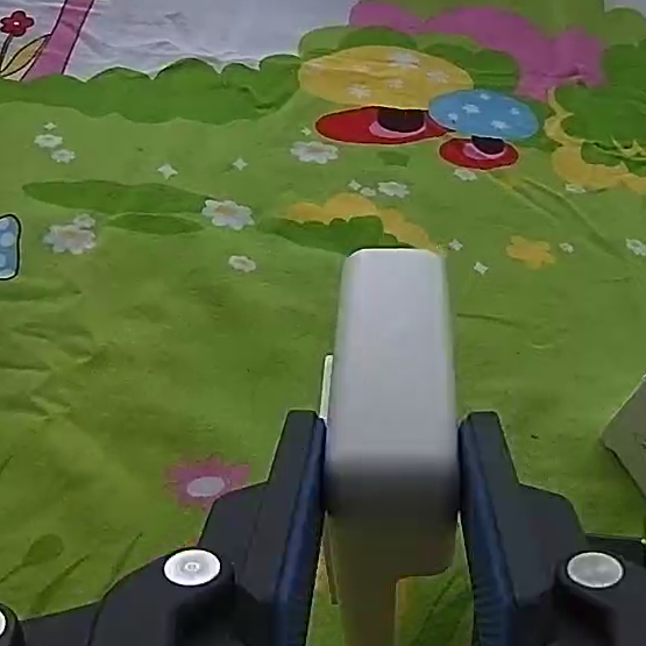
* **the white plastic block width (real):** 2.2 cm
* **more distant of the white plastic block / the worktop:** the worktop
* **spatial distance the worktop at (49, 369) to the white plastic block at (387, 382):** 15.3 cm
